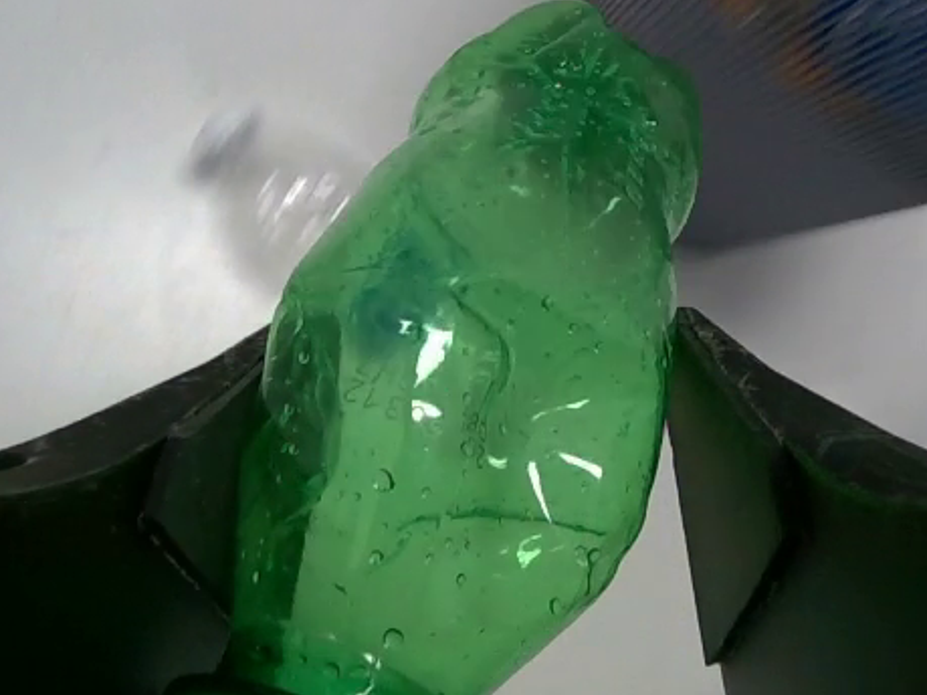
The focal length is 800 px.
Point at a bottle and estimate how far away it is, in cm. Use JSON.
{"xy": [449, 463], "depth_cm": 9.2}
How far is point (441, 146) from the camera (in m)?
0.114
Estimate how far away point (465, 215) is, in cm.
10.4
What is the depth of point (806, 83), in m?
0.342
